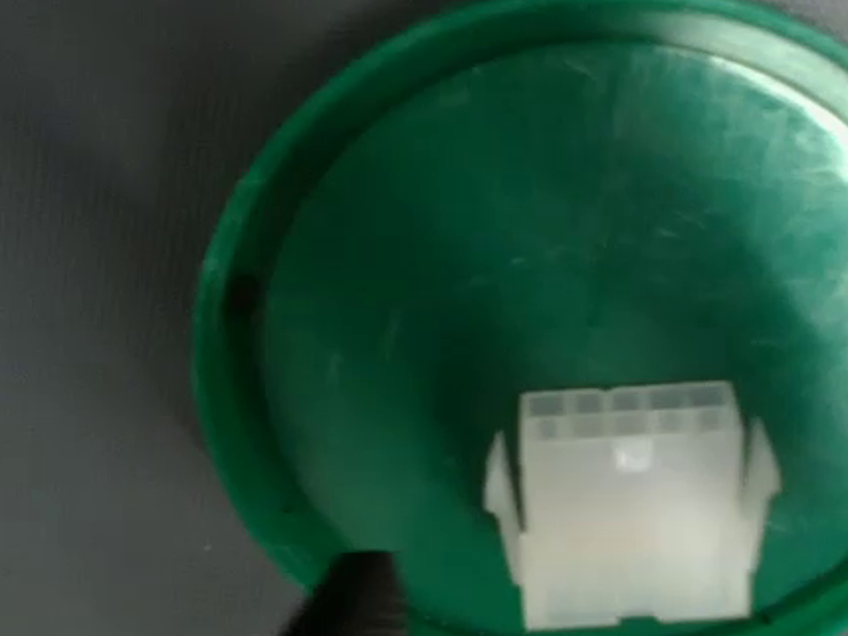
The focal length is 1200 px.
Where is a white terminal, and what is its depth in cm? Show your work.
Position in the image: (629, 508)
Edge pixels: (493, 513), (772, 497)
Apparent span = sqrt((772 - 493)**2 + (513 - 497)**2) = 279 px
Real span ~ 3.0 cm
Distance = focal length * real span / apparent span = 1200 * 3.0 / 279 = 12.9 cm
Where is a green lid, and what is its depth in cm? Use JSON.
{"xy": [599, 121], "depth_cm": 12.2}
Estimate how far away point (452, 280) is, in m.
0.129
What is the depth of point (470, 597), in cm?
14.9
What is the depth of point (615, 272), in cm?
12.9
